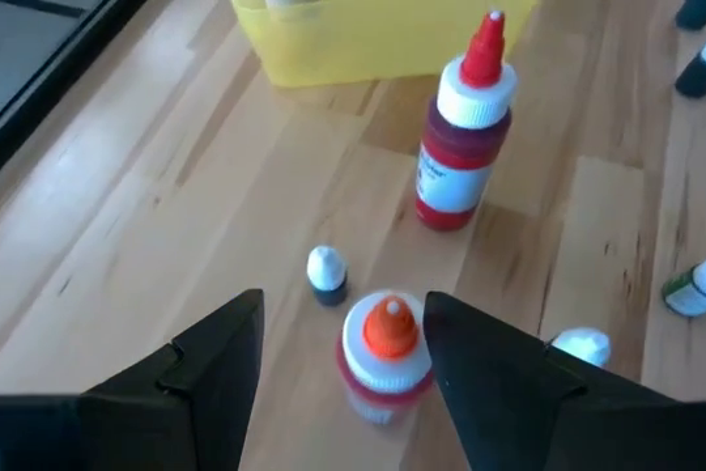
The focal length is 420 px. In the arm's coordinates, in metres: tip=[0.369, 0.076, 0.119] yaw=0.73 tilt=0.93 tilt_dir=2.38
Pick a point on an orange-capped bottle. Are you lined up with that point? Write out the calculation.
Orange-capped bottle: pixel (388, 343)
Spot straight below the gripper: (354, 342)
Gap right in the image ≈ 0.010 m
Gap up in the image ≈ -0.004 m
Image right, in the arm's axes = (cos(yaw), sin(yaw)) = (cos(0.73), sin(0.73)) = (0.745, 0.667)
Image up, in the arm's axes = (-sin(yaw), cos(yaw)) = (-0.667, 0.745)
Move = gap right × image right + gap up × image up = 0.010 × (0.745, 0.667) + (-0.004) × (-0.667, 0.745) = (0.010, 0.004) m
Target = tip + move = (0.369, 0.076) + (0.010, 0.004) = (0.379, 0.080) m
Distance to move = √(0.010² + 0.004²) = 0.011 m
Lined up (within 0.02 m)? 0.011 < 0.02, so yes
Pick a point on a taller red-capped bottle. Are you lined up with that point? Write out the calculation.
Taller red-capped bottle: pixel (466, 124)
Spot straight below the gripper: (354, 342)
Gap right in the image ≈ 0.050 m
Gap up in the image ≈ 0.087 m
Image right, in the arm's axes = (cos(yaw), sin(yaw)) = (cos(0.73), sin(0.73)) = (0.745, 0.667)
Image up, in the arm's axes = (-sin(yaw), cos(yaw)) = (-0.667, 0.745)
Move = gap right × image right + gap up × image up = 0.050 × (0.745, 0.667) + 0.087 × (-0.667, 0.745) = (-0.021, 0.098) m
Target = tip + move = (0.369, 0.076) + (-0.021, 0.098) = (0.348, 0.174) m
Distance to move = √((-0.021)² + 0.098²) = 0.100 m
Lined up (within 0.02 m)? 0.100 ≥ 0.02, so no
